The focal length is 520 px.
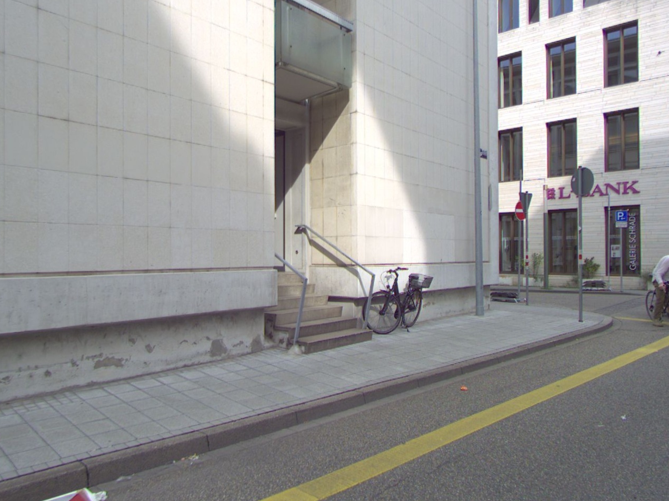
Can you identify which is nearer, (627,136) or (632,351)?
(632,351)

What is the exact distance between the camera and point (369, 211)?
30.0ft

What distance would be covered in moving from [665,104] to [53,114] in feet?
82.8

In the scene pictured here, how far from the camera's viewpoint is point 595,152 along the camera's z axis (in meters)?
25.1

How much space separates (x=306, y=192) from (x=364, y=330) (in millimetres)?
2757

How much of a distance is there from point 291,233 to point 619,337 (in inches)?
240

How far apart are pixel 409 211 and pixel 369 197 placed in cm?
133

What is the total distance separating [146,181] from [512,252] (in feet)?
85.1

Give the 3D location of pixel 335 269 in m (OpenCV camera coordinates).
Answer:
(-0.01, 0.32, 9.19)

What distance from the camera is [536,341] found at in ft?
29.4

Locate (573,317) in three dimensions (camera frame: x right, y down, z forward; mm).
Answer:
(5058, 1384, 11885)

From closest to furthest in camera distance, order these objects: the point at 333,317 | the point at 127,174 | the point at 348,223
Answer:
the point at 127,174 → the point at 333,317 → the point at 348,223

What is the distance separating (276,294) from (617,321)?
7.99 metres

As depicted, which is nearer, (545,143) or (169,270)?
(169,270)

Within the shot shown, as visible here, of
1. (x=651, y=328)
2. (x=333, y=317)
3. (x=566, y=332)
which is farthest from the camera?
(x=651, y=328)

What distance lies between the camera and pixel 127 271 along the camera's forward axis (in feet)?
18.0

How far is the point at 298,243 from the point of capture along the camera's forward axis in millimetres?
9662

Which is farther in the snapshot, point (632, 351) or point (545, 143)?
point (545, 143)

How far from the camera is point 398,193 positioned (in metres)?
9.87

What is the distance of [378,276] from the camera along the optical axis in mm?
9266

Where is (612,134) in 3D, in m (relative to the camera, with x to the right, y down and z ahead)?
(12.35, -5.00, 25.06)

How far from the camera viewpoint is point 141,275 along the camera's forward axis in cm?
564

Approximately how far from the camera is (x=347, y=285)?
354 inches
